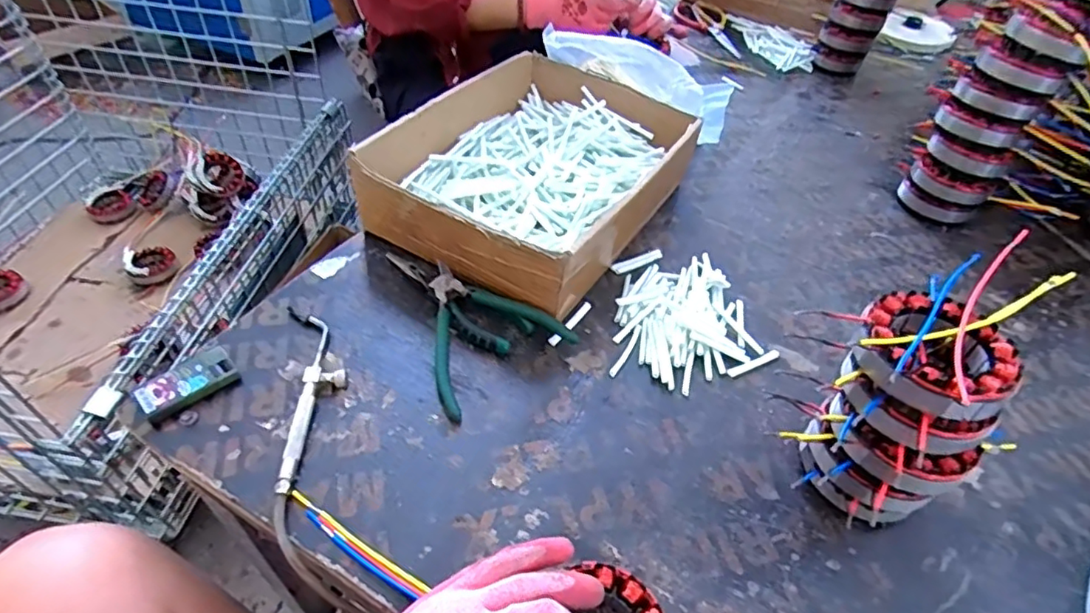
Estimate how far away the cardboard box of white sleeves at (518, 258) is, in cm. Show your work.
Edge pixels: (361, 141), (621, 254)
Physical span across the view ≈ 30.7 cm
Apparent span = √((621 - 361)² + (254 - 141)²) = 283 px
Focal length ≈ 580 px
Depth = focal length × physical span / apparent span = 580 × 30.7 / 283 = 62.9 cm
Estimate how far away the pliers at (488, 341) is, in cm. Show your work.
Edge pixels: (386, 254), (578, 341)
Physical span across the view ≈ 18.7 cm
Apparent span = √((578 - 386)² + (341 - 254)²) = 211 px
Depth = focal length × physical span / apparent span = 580 × 18.7 / 211 = 51.4 cm
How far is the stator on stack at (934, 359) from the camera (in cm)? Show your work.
Edge pixels: (862, 314), (1016, 391)
Physical span across the view ≈ 10.6 cm
Apparent span = √((1016 - 862)² + (391 - 314)²) = 172 px
Depth = focal length × physical span / apparent span = 580 × 10.6 / 172 = 35.7 cm
